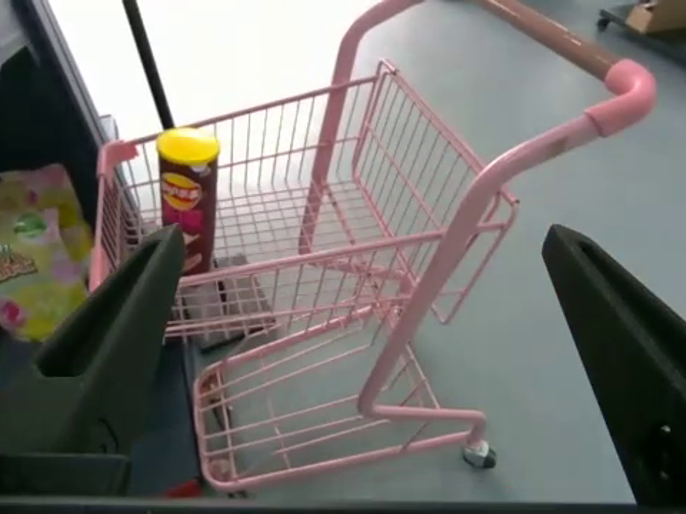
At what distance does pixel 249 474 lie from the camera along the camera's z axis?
101.4cm

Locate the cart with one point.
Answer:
(442, 243)

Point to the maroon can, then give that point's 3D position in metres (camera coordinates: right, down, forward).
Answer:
[187,193], at (-0.176, -0.072, 0.524)

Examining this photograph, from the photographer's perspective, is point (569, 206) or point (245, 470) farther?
point (569, 206)

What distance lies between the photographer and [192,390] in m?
1.048

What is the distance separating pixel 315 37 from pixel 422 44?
602 millimetres

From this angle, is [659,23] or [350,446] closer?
[350,446]

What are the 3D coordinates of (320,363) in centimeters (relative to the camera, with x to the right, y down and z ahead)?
(-5.9, 27.3, 120.5)

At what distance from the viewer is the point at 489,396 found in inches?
50.13

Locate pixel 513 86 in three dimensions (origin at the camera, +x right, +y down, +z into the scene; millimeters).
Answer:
(847, -852, 2369)

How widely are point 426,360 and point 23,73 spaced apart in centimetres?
110.7

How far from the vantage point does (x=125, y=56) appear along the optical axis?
224.0 cm

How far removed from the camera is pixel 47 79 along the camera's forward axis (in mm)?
644

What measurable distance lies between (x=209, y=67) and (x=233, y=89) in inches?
9.27

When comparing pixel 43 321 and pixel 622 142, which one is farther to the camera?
pixel 622 142

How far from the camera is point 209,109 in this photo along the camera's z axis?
2141 millimetres

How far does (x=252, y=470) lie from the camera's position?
1018 millimetres

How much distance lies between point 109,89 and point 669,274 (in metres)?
2.330

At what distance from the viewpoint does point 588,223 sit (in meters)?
1.704
